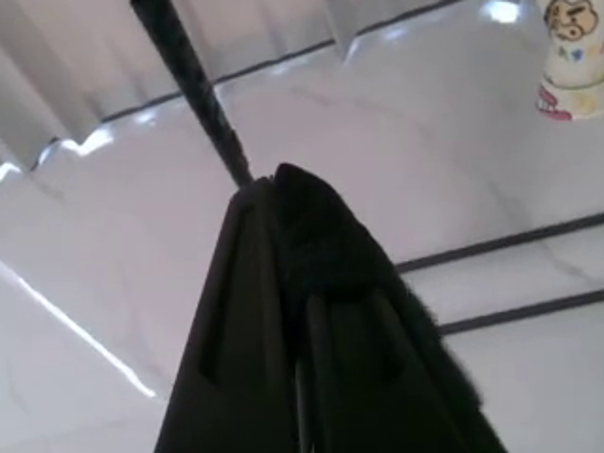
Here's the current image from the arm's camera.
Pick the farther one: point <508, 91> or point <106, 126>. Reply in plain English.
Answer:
It's point <106, 126>.
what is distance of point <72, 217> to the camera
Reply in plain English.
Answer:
Roughly 145 centimetres.
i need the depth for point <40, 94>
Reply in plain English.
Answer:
Somewhere near 140 centimetres.
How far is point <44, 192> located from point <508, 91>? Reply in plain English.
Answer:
113 centimetres
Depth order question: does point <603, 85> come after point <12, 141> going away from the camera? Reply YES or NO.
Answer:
NO
